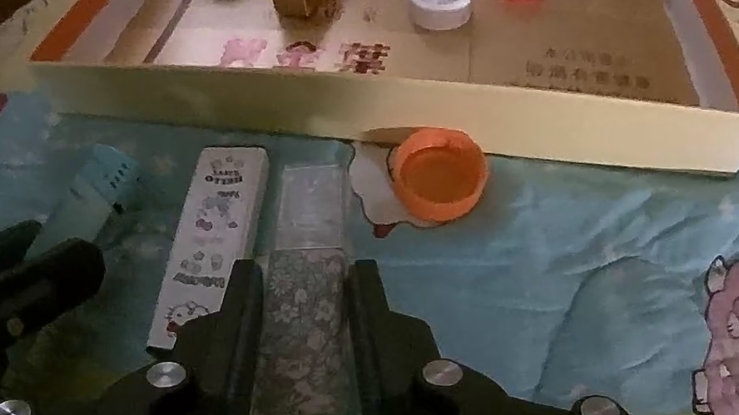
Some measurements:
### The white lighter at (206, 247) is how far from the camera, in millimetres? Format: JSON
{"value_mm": 157}

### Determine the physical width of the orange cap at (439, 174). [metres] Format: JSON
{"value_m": 0.032}

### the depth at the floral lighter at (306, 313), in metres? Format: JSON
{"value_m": 0.117}

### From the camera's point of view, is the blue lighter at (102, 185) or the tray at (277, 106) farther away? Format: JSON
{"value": "tray"}

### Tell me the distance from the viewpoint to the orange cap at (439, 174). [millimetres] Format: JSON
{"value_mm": 162}

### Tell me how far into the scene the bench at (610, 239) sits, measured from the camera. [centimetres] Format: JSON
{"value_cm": 14.2}

